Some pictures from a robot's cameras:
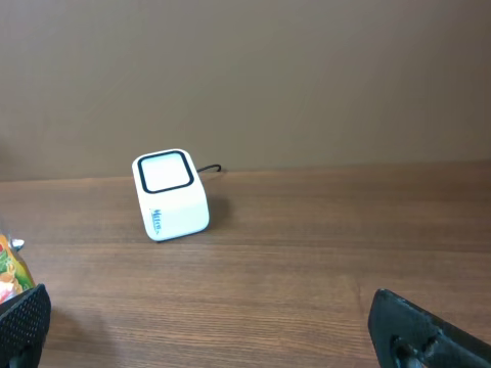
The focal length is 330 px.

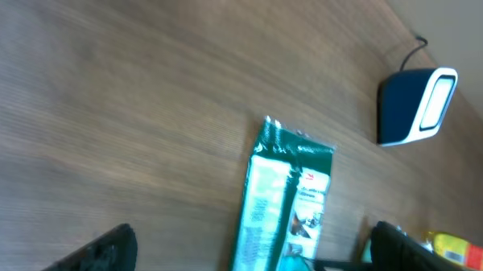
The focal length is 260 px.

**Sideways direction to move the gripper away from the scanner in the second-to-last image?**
Right

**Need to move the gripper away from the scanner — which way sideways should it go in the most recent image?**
Left

